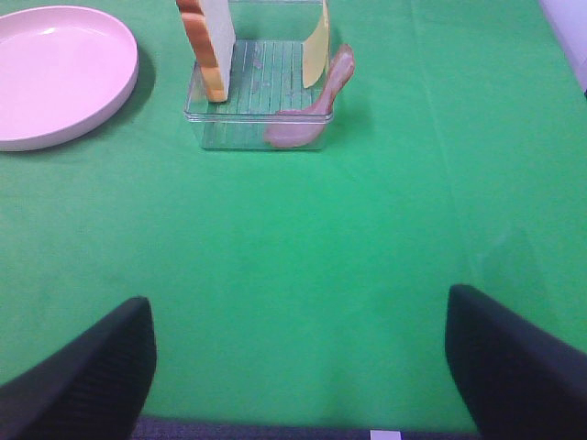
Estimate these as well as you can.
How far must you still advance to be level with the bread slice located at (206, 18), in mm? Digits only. 332
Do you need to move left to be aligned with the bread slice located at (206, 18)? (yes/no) Yes.
